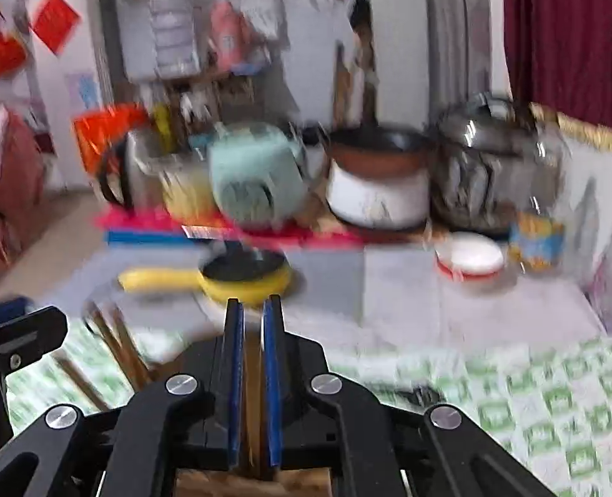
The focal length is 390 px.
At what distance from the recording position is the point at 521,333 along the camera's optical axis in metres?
0.490

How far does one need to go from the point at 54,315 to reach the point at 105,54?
2460mm

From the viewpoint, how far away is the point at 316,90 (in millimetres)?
2213

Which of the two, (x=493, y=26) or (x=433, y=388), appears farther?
(x=493, y=26)

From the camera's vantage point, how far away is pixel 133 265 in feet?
2.502

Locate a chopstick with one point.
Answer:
[251, 398]

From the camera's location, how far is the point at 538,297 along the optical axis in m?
0.567

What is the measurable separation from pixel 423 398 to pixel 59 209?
8.277 ft

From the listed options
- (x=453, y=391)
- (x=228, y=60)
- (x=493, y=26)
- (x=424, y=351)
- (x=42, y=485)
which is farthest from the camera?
(x=228, y=60)

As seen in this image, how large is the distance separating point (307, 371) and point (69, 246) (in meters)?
2.052

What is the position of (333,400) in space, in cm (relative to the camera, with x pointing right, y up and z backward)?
(0.7, -3.2, -7.8)

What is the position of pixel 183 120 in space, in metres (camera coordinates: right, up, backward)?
(-0.631, 0.663, -1.849)

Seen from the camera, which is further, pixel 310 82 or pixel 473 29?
pixel 310 82

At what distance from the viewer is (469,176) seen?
0.718m

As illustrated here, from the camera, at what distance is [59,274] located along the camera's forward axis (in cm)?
150.3

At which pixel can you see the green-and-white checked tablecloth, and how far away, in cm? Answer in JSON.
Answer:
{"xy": [533, 411], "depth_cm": 36.1}

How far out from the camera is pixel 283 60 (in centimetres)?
211.8

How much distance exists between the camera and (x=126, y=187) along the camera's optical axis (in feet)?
3.085

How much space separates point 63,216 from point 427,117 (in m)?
2.298
